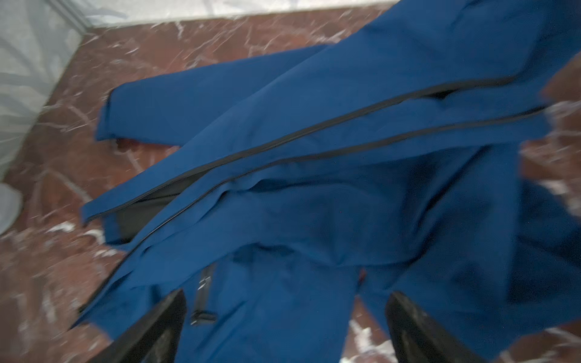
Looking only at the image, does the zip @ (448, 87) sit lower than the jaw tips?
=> no
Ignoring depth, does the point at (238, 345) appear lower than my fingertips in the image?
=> yes
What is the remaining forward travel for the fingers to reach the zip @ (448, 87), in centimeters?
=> 18.2 centimeters
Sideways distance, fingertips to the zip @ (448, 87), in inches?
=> 7.3 inches right
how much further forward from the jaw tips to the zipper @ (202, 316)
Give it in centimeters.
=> 10.3 centimeters
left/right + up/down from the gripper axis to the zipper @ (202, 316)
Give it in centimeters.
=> 10.2 centimeters left and 17.7 centimeters down
